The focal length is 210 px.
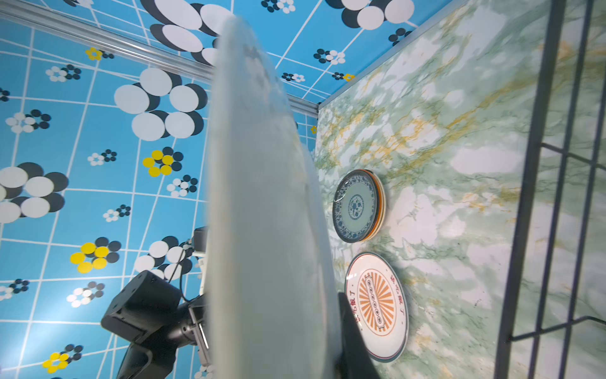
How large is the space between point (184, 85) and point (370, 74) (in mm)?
556

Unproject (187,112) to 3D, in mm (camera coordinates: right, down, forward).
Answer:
(-395, -212, 656)

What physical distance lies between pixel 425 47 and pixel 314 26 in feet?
0.785

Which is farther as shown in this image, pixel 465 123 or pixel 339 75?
pixel 339 75

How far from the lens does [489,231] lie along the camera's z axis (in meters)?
0.268

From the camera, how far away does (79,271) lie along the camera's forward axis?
0.547 meters

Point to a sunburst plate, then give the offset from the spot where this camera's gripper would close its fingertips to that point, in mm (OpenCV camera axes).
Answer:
(377, 304), offset (117, 161, 308)

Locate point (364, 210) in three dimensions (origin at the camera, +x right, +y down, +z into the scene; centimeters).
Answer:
(10.1, 4.6, 42.9)

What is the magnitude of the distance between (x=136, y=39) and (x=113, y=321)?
65.9cm

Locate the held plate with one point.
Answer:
[262,203]

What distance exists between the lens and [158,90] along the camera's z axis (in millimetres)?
624

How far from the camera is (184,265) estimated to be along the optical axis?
643 mm

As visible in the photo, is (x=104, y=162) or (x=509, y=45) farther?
(x=104, y=162)

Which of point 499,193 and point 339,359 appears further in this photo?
point 499,193

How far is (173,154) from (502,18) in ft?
2.553

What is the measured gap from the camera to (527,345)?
0.737ft

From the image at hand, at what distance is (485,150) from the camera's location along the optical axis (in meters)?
0.283

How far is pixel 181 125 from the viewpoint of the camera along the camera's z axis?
647 millimetres

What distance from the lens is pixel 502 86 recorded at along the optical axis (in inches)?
10.87
